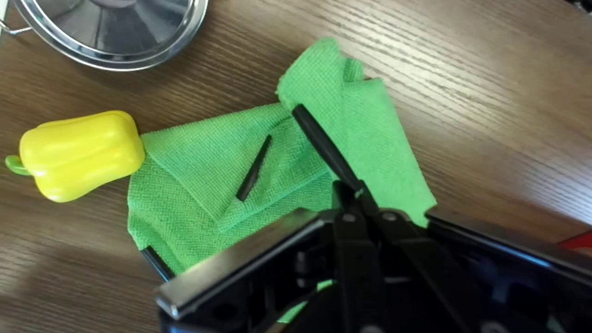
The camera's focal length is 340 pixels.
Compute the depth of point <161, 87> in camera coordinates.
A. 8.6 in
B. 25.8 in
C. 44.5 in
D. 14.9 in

A

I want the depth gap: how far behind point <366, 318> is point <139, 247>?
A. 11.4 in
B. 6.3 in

B

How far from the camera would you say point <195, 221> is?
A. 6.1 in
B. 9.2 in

B

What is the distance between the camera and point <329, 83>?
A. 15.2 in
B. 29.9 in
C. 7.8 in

C

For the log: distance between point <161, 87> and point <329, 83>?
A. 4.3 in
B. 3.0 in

A

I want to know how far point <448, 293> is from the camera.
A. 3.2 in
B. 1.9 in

A

